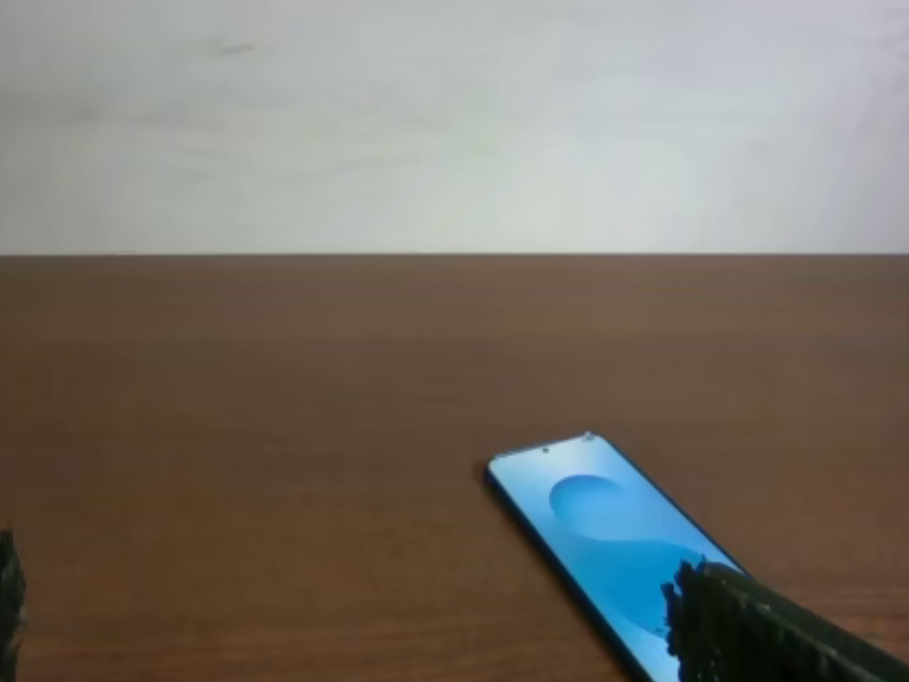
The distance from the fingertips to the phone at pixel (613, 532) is 27.0 centimeters.
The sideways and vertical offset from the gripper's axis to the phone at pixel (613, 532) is 11.9 centimeters to the right and 15.3 centimeters down.
